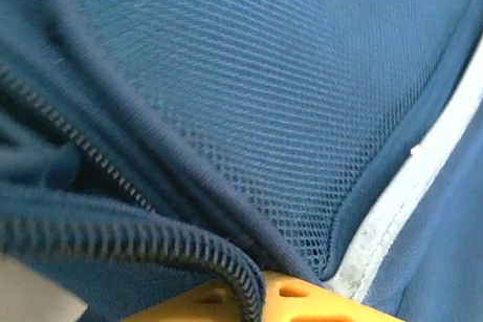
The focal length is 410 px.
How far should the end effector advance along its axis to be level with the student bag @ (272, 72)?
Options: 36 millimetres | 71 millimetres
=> 36 millimetres
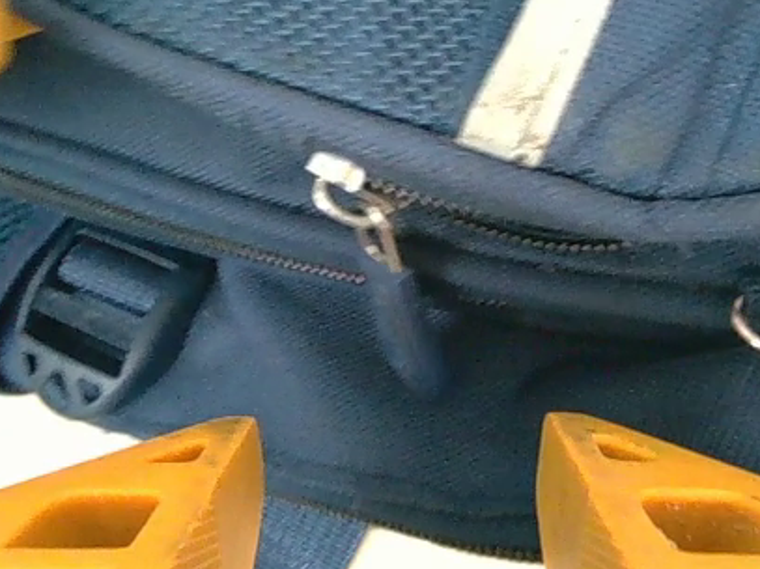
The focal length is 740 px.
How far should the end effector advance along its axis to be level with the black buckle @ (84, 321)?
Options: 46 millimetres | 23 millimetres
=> 46 millimetres
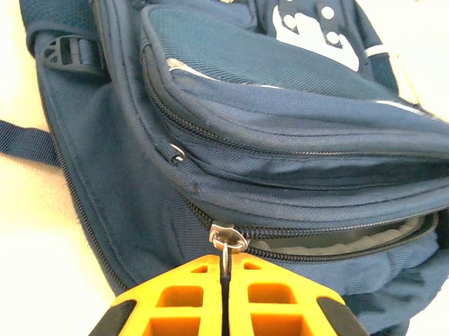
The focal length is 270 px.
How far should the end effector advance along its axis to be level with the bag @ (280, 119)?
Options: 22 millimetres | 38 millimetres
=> 38 millimetres
